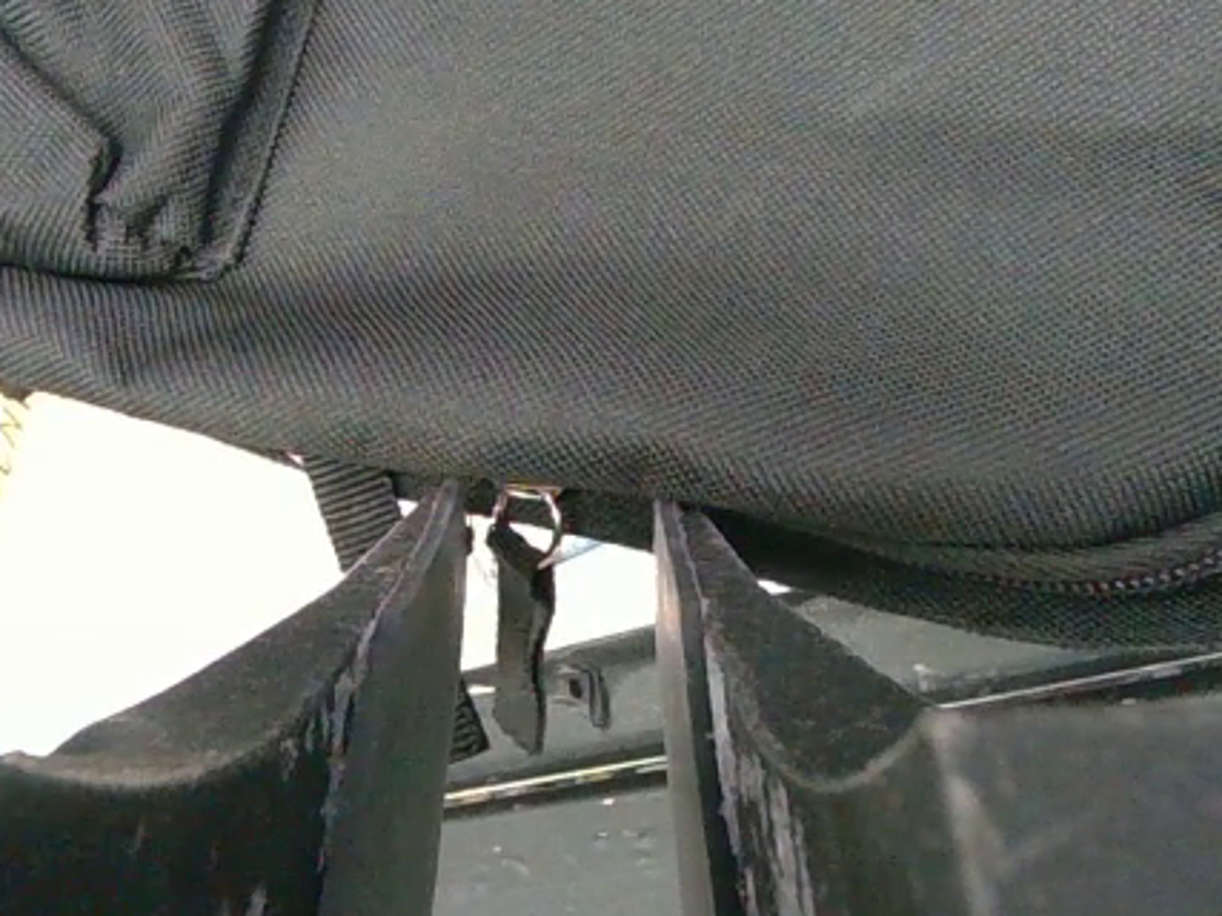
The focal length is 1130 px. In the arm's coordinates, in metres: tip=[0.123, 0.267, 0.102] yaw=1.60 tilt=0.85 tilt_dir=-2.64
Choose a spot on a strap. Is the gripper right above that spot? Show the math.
Strap: at (359, 505)
Going straight down, the gripper lands at: (607, 506)
Gap right in the image ≈ -0.033 m
Gap up in the image ≈ 0.000 m
Image right, in the arm's axes = (cos(yaw), sin(yaw)) = (cos(1.60), sin(1.60)) = (-0.029, 1.000)
Image up, in the arm's axes = (-sin(yaw), cos(yaw)) = (-1.000, -0.029)
Move = gap right * image right + gap up * image up = -0.033 * (-0.029, 1.000) + 0.000 * (-1.000, -0.029) = (0.001, -0.033) m
Target = tip + move = (0.123, 0.267) + (0.001, -0.033) = (0.124, 0.234) m
Length of the move = sqrt(0.001^2 + (-0.033)^2) = 0.033 m
Lined up (within 0.02 m)? 0.033 >= 0.02, so no
